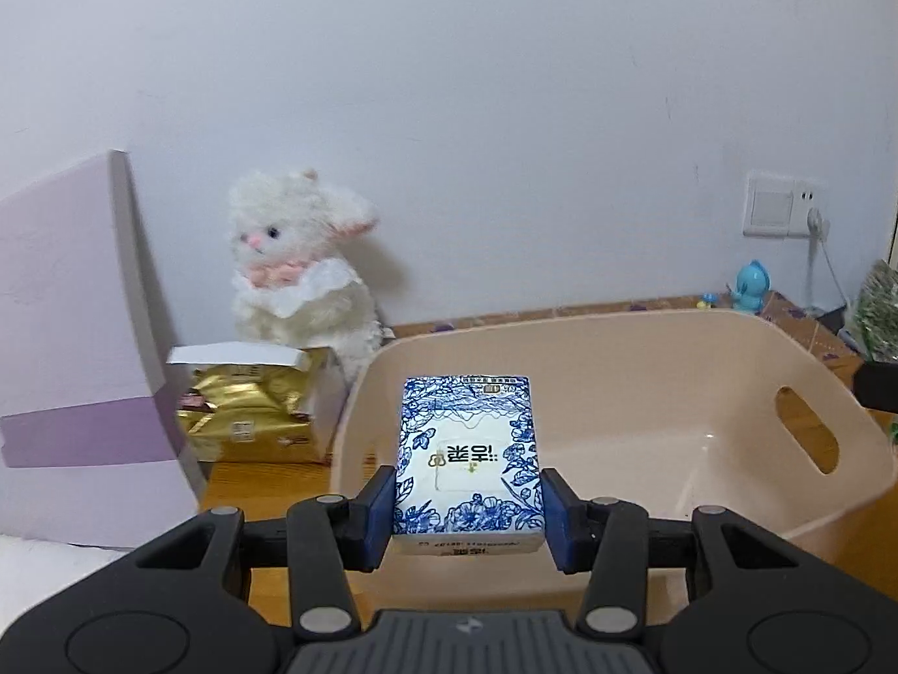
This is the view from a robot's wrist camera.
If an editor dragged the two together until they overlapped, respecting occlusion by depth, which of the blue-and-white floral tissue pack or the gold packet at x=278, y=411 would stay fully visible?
The blue-and-white floral tissue pack
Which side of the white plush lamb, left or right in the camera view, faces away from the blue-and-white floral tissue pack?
Left
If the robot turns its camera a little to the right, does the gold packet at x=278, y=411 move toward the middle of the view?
No
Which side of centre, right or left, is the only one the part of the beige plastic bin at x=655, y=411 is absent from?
Left
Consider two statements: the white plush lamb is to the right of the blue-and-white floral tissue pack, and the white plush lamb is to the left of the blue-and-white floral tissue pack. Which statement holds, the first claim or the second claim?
The second claim
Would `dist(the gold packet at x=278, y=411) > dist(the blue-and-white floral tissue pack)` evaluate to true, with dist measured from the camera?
Yes
